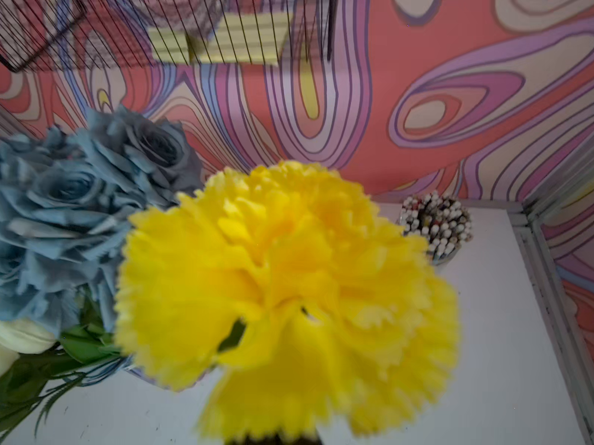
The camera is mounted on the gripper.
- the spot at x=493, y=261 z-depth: 19.4 in
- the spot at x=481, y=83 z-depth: 15.4 in
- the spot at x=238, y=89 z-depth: 17.9 in
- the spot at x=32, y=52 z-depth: 17.3 in
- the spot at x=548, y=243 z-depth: 20.3 in
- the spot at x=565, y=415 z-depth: 14.7 in
